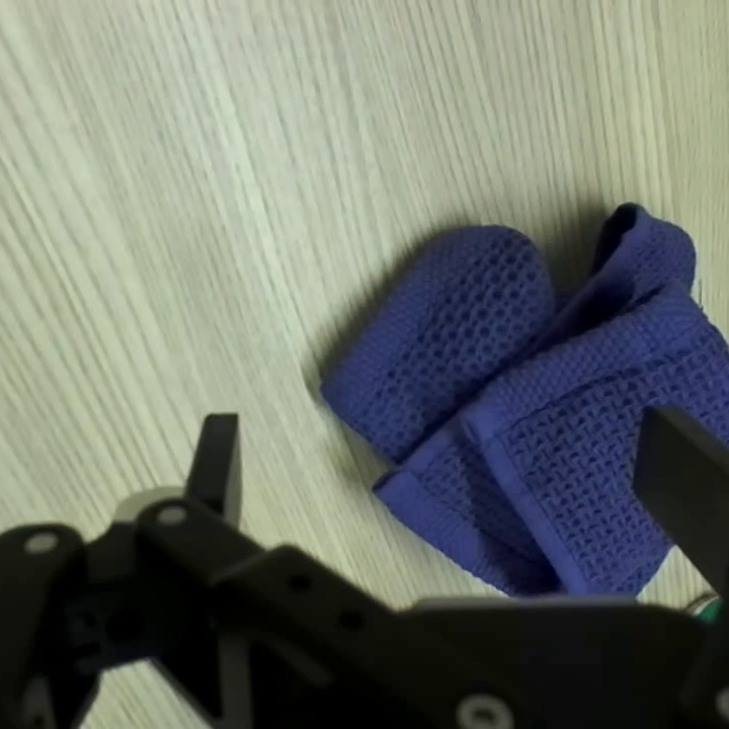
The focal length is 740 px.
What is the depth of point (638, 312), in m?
0.233
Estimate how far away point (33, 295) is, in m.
0.215
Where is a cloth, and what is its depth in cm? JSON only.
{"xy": [502, 426], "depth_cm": 25.0}
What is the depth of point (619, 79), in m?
0.286
